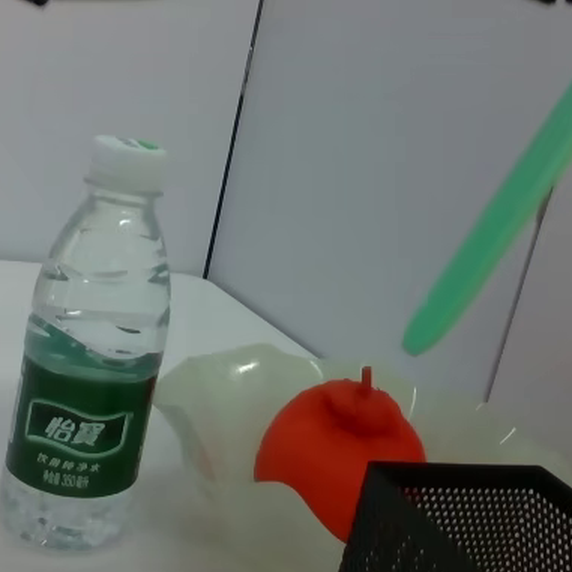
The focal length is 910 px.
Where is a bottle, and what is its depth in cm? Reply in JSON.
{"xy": [96, 328], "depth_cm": 37.3}
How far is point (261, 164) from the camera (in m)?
0.843
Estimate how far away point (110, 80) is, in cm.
82.0
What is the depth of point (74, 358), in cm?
37.4
